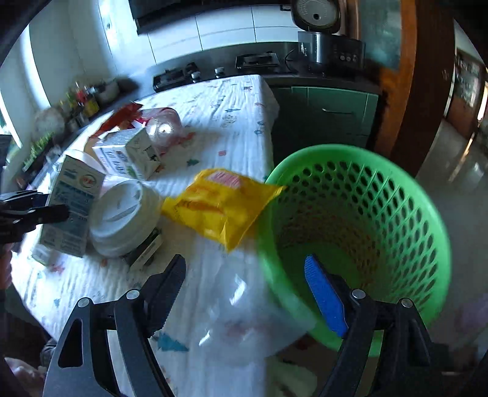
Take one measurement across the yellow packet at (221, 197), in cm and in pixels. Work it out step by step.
Physical span ≈ 6.4 cm
Endpoints: (201, 235), (236, 172)
Span in pixels = sqrt((236 - 201)^2 + (235 - 172)^2) = 72 px
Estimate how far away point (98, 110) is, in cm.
83.8
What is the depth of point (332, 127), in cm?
68.5
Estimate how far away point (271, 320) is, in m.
0.119
